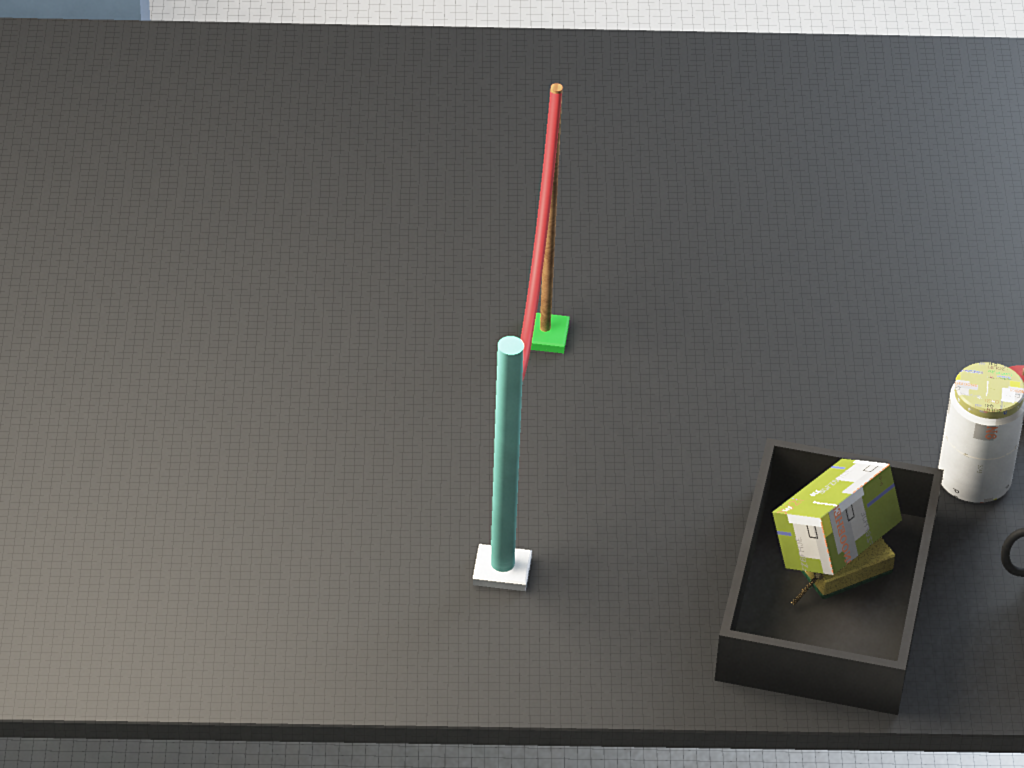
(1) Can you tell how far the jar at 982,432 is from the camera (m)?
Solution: Around 3.98 meters
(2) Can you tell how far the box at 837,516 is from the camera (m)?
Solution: Around 3.88 meters
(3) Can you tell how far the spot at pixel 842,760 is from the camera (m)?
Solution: Around 4.73 meters
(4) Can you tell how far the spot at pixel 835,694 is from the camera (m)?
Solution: Around 3.84 meters
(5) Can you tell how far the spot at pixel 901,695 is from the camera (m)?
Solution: Around 3.84 meters
